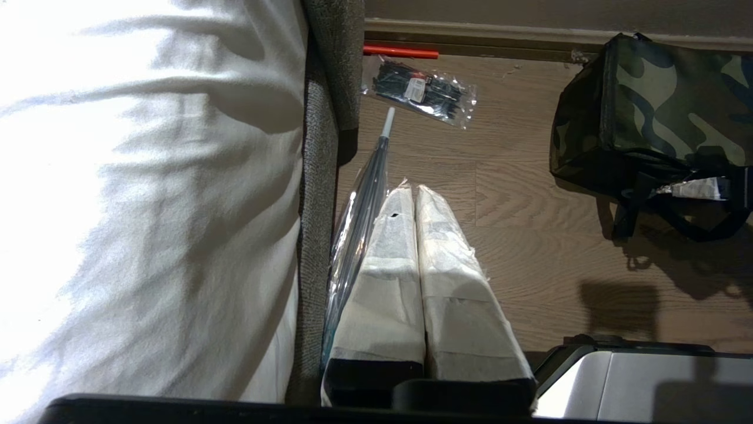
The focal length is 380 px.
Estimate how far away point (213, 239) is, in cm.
20.7
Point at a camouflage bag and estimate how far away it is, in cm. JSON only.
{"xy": [652, 128], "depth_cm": 56.4}
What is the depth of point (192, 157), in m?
0.187
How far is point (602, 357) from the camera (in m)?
0.422
